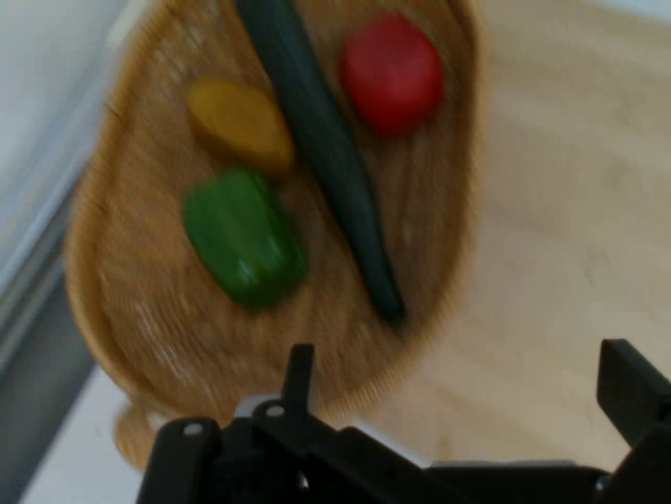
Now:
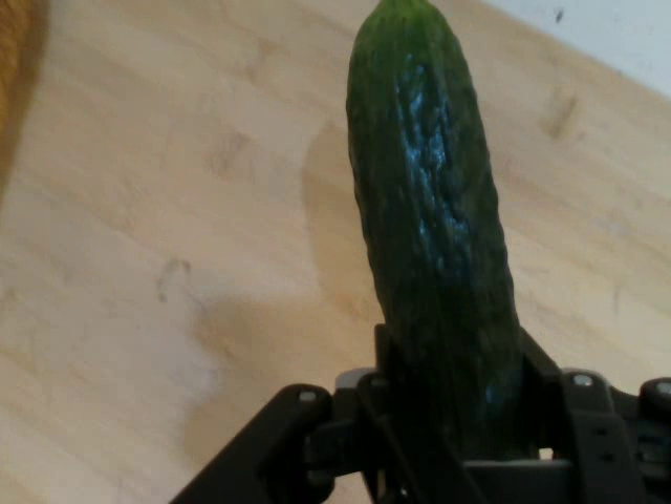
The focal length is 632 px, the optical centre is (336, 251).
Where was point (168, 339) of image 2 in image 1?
[598, 301]
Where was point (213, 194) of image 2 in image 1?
[610, 201]
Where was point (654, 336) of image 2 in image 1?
out of view
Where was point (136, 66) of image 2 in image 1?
[536, 126]
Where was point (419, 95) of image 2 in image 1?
out of view
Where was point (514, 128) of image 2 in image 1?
out of view
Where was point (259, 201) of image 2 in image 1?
[648, 201]
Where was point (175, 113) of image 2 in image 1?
[570, 152]
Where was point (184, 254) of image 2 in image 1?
[596, 243]
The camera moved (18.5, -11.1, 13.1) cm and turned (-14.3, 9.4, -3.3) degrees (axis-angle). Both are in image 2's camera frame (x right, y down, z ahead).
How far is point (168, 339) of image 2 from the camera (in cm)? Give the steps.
Match in image 1: (598, 301)
Lens distortion: small
With the camera's turn undone = (598, 301) rotated by (14.3, -9.4, 3.3) degrees = (486, 155)
Disparity in x = 486 - 168 = 318 px
Pixels from centre = 486 - 336 = 150 px
Depth = (focal length · move right - pixels from centre · move ahead) / disparity = (632 · 18.5 - 150 · 13.1) / 318 = (11692 - 1965) / 318 = 9727 / 318 = 30.6 cm
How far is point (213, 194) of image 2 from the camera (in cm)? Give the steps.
Match in image 1: (610, 201)
Lens distortion: small
With the camera's turn undone = (610, 201) rotated by (14.3, -9.4, 3.3) degrees = (510, 56)
Disparity in x = 510 - 213 = 297 px
Pixels from centre = 510 - 336 = 174 px
Depth = (focal length · move right - pixels from centre · move ahead) / disparity = (632 · 18.5 - 174 · 13.1) / 297 = (11692 - 2279.4) / 297 = 9412.6 / 297 = 31.7 cm
